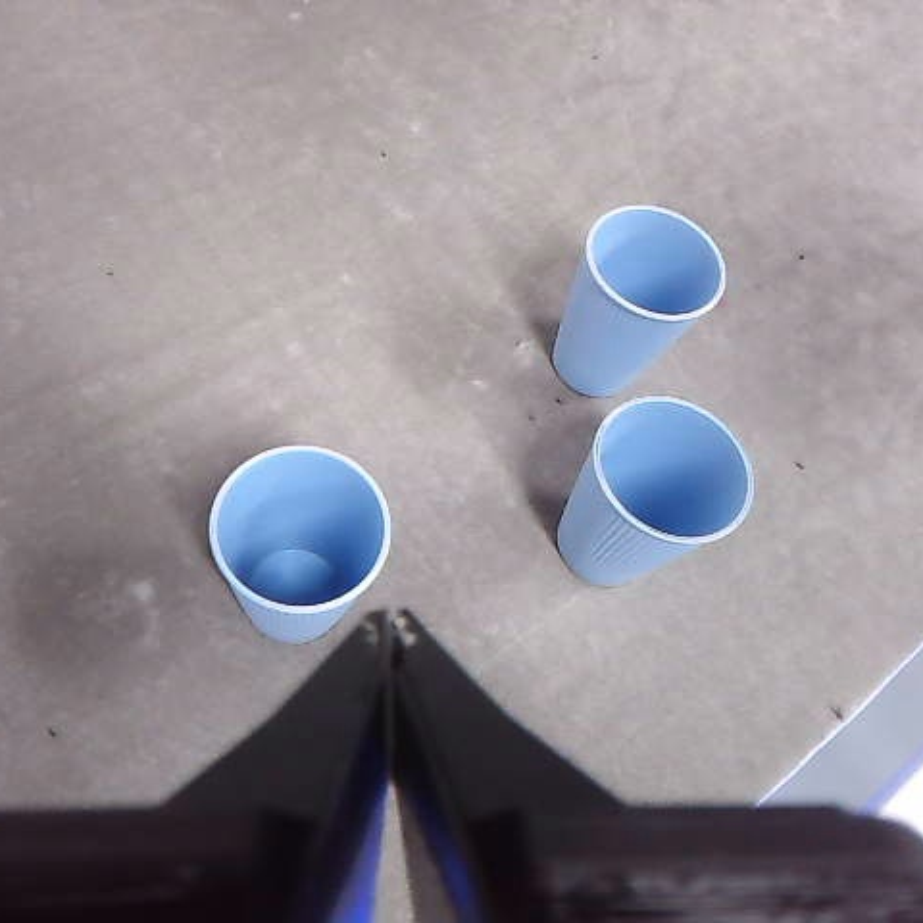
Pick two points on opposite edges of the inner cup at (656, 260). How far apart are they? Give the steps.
Physical size ≈ 8.2 cm
Opposite edges: (586, 243), (724, 278)
Size in the image = √((724 - 586)² + (278 - 243)²) = 142 px
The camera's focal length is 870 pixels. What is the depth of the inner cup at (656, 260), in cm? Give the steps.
Distance = focal length × physical size / size in the image = 870 × 8.2 / 142 = 50.2 cm
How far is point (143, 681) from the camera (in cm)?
46.8
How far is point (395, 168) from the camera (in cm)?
66.2
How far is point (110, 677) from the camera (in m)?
0.47
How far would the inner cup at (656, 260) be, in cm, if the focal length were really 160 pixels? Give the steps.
Distance = focal length × physical size / size in the image = 160 × 8.2 / 142 = 9.2 cm
